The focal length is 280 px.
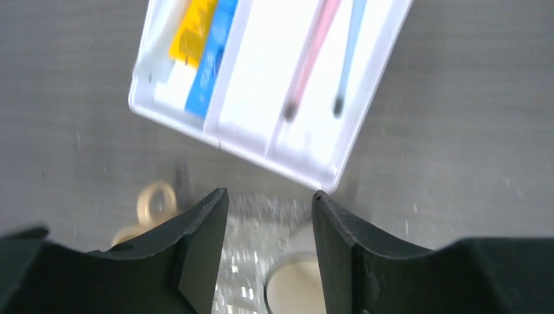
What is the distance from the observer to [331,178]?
1.016 ft

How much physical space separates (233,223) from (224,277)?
0.084 m

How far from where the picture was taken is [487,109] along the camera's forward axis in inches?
10.69

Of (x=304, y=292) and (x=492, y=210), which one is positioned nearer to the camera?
(x=304, y=292)

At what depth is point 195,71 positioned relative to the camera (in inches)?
13.92

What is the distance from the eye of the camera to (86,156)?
43.5 cm

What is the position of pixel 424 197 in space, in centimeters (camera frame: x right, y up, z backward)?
(16.1, -3.9, -30.1)

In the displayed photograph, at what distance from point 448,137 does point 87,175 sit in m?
0.498

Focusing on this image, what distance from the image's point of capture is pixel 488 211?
28.5 centimetres

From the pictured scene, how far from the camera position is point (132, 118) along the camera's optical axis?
1.305ft

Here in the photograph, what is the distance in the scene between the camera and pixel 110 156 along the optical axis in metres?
0.421

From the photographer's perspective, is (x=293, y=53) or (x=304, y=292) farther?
(x=293, y=53)

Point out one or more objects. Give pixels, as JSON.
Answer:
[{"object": "clear tray", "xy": [251, 262]}]

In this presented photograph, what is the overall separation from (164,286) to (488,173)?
323mm

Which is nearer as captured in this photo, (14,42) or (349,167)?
(349,167)

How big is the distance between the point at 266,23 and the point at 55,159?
40.3 cm

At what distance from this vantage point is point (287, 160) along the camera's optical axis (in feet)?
1.098

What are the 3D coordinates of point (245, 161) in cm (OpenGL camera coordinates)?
(-3.5, -0.1, -35.6)
